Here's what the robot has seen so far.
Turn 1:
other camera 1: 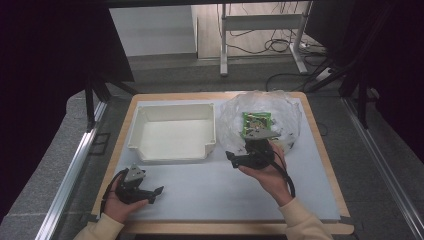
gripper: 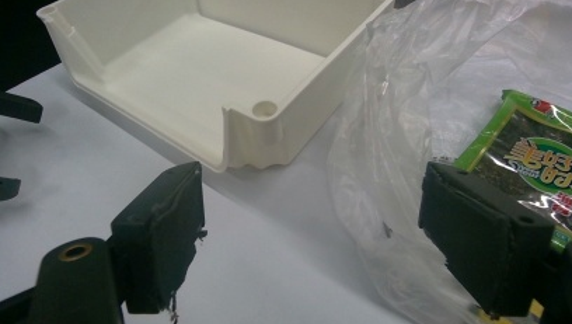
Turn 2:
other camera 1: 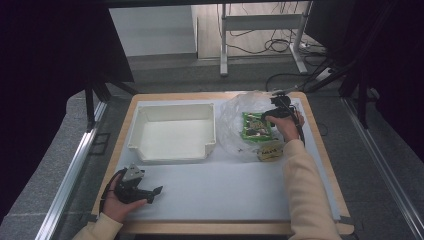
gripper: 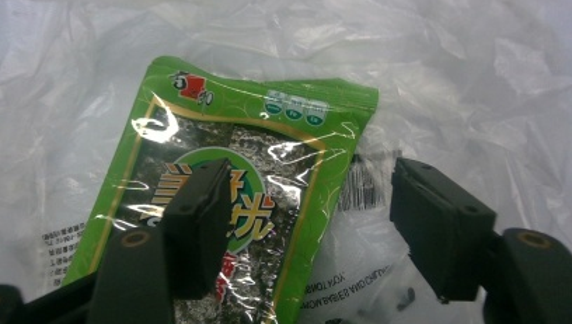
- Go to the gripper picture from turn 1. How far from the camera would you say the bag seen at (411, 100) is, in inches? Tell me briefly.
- 7.1 inches from the camera.
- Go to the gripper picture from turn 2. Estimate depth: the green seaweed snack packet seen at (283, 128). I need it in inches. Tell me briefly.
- The camera is 5.4 inches from the green seaweed snack packet seen at (283, 128).
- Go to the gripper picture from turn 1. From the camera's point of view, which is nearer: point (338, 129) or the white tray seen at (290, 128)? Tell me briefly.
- The white tray seen at (290, 128) is the nearer one.
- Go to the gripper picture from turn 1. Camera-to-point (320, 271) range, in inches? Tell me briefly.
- Maybe 8.2 inches.
